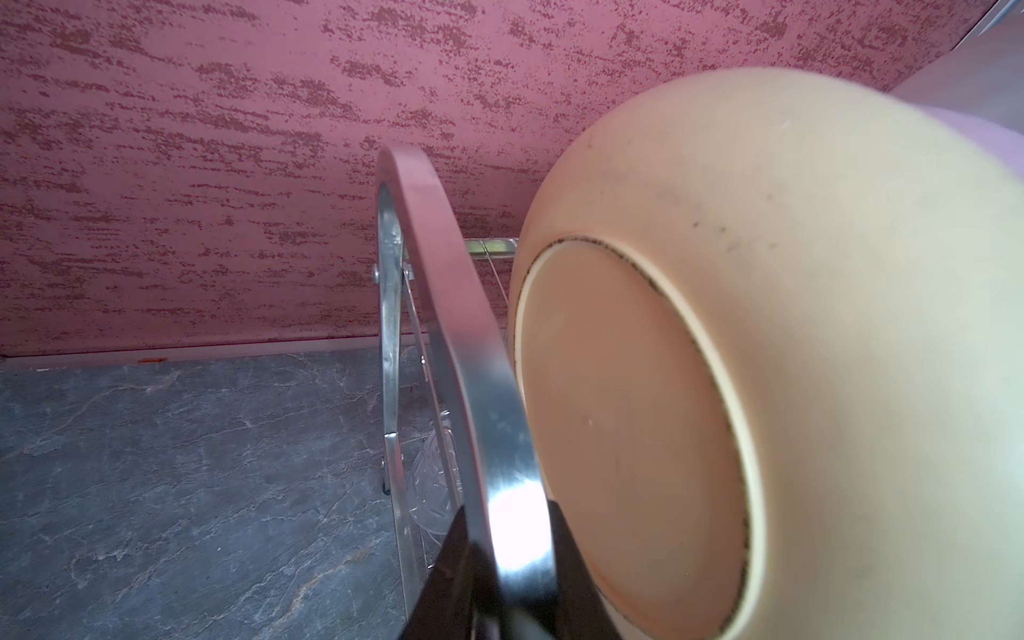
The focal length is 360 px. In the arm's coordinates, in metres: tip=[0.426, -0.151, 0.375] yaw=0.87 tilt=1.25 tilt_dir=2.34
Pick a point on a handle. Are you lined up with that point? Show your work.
Handle: pixel (443, 310)
Spot straight below the gripper: below the image
Error right in the image ≈ -0.025 m
Error up in the image ≈ 0.025 m
Image right, in the arm's axes = (cos(yaw), sin(yaw)) = (cos(0.87), sin(0.87)) = (0.645, 0.764)
Image up, in the arm's axes = (-sin(yaw), cos(yaw)) = (-0.764, 0.645)
Move = error right × image right + error up × image up = -0.025 × (0.645, 0.764) + 0.025 × (-0.764, 0.645) = (-0.035, -0.003) m
Goal = tip + move = (0.426, -0.151) + (-0.035, -0.003) = (0.391, -0.154) m
Length of the move = √((-0.035)² + (-0.003)²) = 0.035 m
Lined up (within 0.02 m)? 0.035 ≥ 0.02, so no
